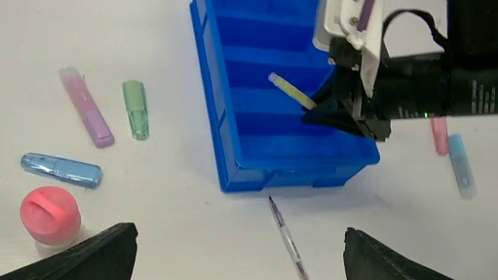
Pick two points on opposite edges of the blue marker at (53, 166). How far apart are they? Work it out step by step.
Actual size ≈ 8.6 cm
Edges: (22, 159), (100, 178)
Apparent size = √((100 - 22)² + (178 - 159)²) = 80 px
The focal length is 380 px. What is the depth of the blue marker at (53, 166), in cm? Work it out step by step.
Distance from the camera = focal length · actual size / apparent size = 380 · 8.6 / 80 = 40.9 cm
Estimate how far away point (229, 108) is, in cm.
44.7
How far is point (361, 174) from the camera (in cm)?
58.0
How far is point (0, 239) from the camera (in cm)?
39.1
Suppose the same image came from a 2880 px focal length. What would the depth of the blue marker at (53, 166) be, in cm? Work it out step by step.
Distance from the camera = focal length · actual size / apparent size = 2880 · 8.6 / 80 = 309.6 cm
